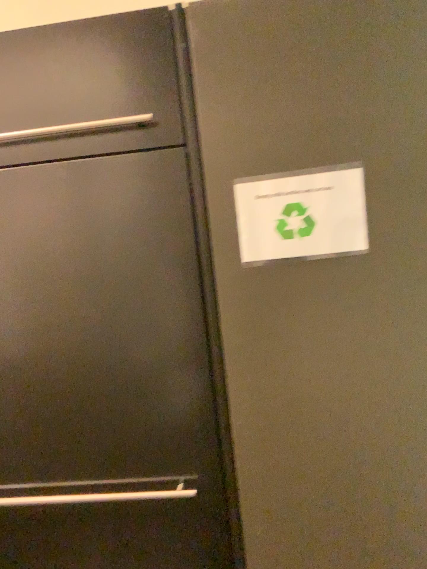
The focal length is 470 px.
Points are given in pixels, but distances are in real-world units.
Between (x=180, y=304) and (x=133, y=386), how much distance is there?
0.58ft

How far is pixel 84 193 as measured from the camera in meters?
0.83

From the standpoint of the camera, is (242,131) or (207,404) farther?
(207,404)

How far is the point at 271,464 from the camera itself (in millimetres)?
863

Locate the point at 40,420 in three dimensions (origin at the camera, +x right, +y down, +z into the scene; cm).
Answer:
(-33, 27, 89)

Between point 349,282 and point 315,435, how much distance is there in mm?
283

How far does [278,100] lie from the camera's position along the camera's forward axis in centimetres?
78

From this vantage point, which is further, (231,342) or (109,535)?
(109,535)

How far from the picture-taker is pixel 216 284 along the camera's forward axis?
834 millimetres

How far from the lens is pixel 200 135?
80 centimetres

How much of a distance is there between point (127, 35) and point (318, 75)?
33cm

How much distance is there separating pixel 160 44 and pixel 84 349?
55 centimetres

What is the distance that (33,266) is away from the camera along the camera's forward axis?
0.85 metres

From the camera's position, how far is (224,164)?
0.80m

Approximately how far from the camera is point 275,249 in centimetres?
81

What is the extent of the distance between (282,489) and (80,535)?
41cm

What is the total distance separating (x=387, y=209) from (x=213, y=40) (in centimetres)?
40

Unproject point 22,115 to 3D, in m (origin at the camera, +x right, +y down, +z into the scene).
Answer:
(-0.33, -0.28, 0.82)

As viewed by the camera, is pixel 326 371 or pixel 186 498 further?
pixel 186 498

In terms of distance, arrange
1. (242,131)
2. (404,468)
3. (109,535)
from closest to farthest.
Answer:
(242,131) < (404,468) < (109,535)

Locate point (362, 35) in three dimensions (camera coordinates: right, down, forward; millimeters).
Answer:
(241, -390, 758)

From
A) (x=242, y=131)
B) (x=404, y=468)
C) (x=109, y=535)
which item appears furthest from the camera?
(x=109, y=535)

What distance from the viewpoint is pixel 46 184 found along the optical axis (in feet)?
2.73
